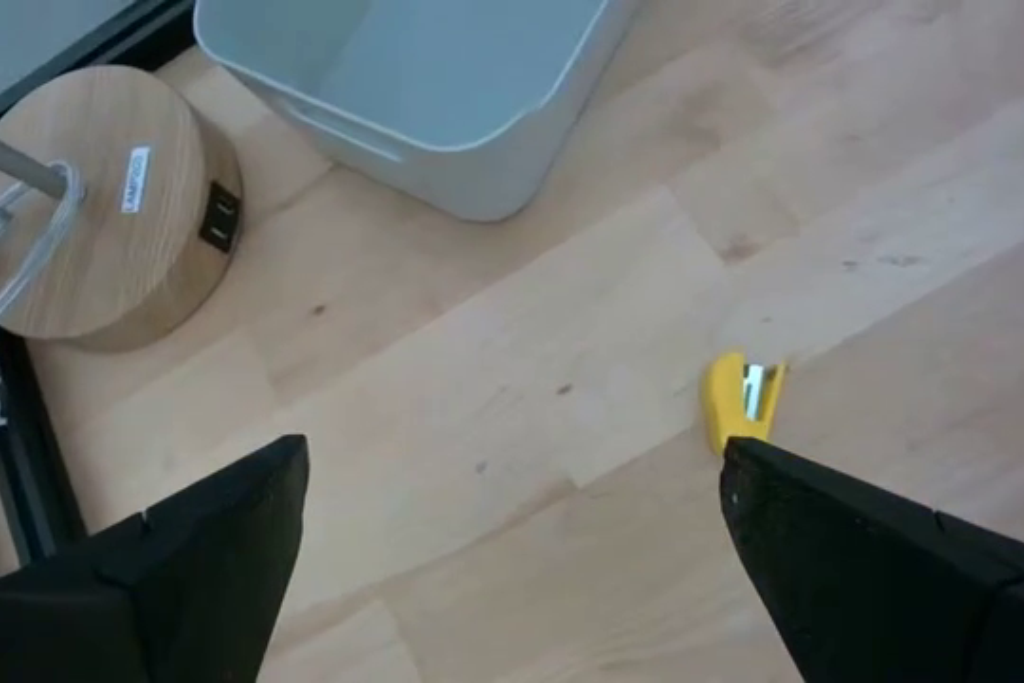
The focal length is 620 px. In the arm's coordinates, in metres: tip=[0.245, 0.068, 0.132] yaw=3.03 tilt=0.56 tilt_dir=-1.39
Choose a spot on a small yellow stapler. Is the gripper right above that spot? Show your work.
Small yellow stapler: at (740, 389)
Going straight down, the gripper lands at: (543, 460)
Gap right in the image ≈ 0.074 m
Gap up in the image ≈ 0.025 m
Image right, in the arm's axes = (cos(yaw), sin(yaw)) = (cos(3.03), sin(3.03)) = (-0.994, 0.111)
Image up, in the arm's axes = (-sin(yaw), cos(yaw)) = (-0.111, -0.994)
Move = gap right × image right + gap up × image up = 0.074 × (-0.994, 0.111) + 0.025 × (-0.111, -0.994) = (-0.076, -0.017) m
Goal = tip + move = (0.245, 0.068) + (-0.076, -0.017) = (0.169, 0.051) m
Distance to move = √((-0.076)² + (-0.017)²) = 0.078 m
Lined up (within 0.02 m)? 0.078 ≥ 0.02, so no
